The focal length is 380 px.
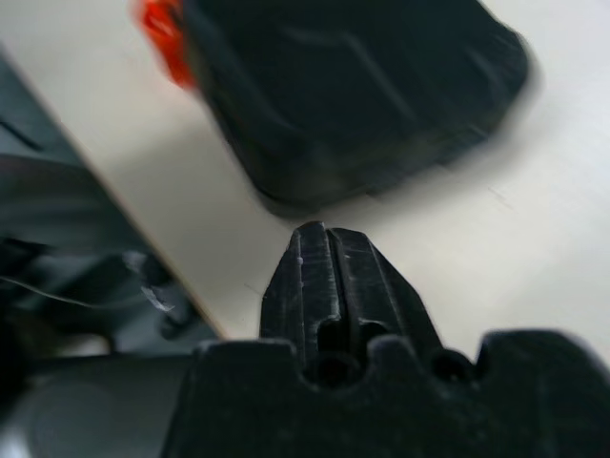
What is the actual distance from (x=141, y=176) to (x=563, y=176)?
0.24 meters

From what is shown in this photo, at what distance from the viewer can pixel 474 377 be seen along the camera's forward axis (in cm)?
6.1

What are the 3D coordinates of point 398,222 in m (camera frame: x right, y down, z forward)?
(0.054, -0.003, 0.204)

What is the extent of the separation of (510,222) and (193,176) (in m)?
0.18

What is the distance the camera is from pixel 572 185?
217 mm

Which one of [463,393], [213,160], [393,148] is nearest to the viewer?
[463,393]

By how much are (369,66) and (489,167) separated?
9.8 centimetres

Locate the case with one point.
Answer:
(353, 86)

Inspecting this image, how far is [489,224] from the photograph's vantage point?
0.674ft

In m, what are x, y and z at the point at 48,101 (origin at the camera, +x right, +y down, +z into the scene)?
(-0.154, -0.077, 0.227)

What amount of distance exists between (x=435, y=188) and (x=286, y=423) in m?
0.19

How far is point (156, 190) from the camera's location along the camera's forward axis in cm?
20.7

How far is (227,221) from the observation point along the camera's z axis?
7.90 inches

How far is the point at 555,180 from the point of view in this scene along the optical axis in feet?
0.71

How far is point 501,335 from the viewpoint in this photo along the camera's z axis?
0.213 feet

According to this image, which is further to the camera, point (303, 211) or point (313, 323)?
point (303, 211)

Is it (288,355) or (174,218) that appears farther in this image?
(174,218)

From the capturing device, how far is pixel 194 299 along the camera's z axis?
0.19 metres
